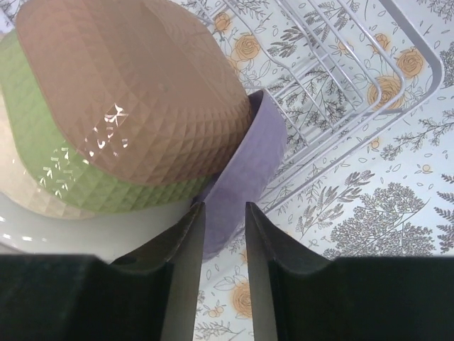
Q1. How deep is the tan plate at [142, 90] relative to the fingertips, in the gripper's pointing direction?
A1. 3.6 cm

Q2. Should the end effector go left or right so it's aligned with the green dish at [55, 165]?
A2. Left

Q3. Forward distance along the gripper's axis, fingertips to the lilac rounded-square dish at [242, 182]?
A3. 2.0 cm

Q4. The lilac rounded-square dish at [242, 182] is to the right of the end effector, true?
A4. Yes

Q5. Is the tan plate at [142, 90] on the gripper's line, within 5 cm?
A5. No

